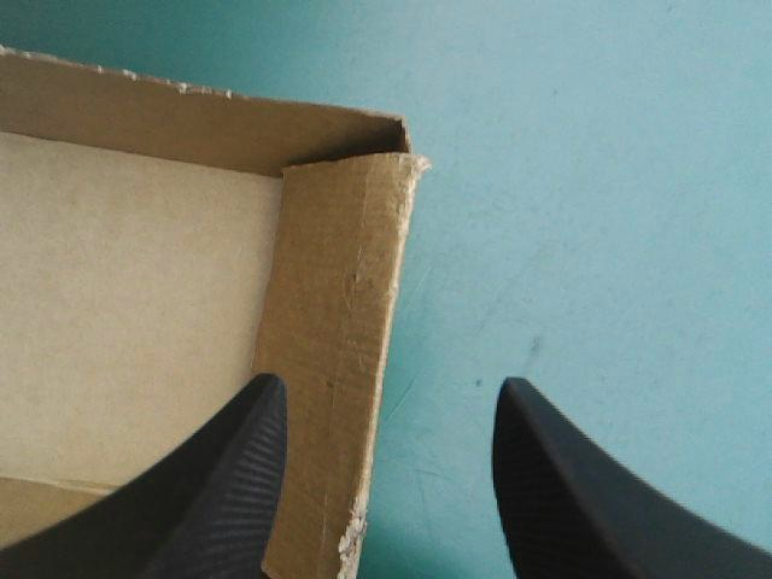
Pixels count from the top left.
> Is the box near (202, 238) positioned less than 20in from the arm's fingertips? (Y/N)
Y.
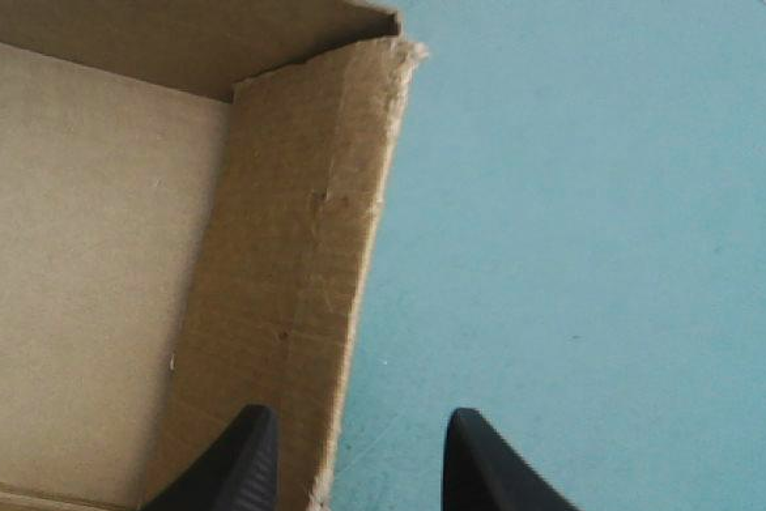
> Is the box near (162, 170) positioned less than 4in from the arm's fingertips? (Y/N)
N.
